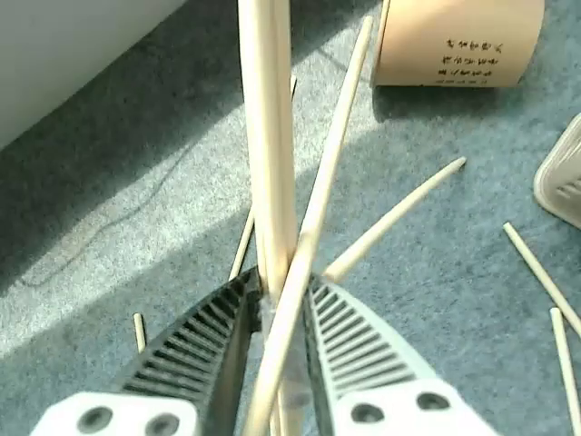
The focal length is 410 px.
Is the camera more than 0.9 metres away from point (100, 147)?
No.
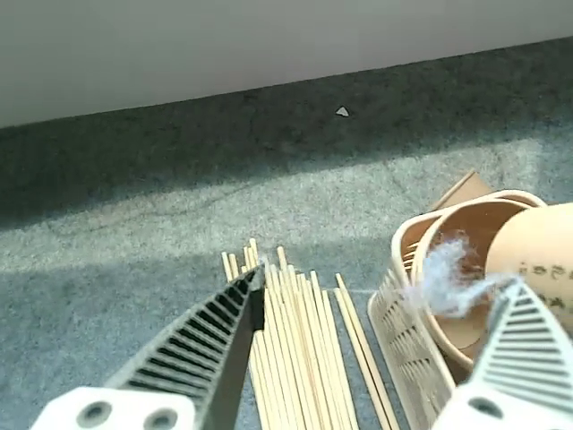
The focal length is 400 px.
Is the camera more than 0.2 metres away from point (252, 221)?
Yes.
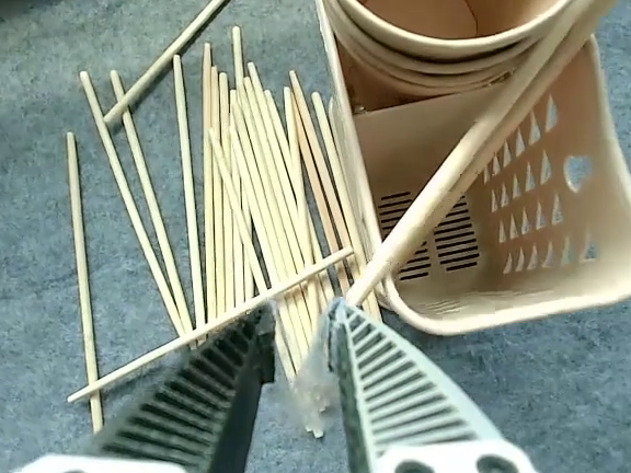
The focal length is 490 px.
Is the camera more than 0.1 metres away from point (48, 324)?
Yes.
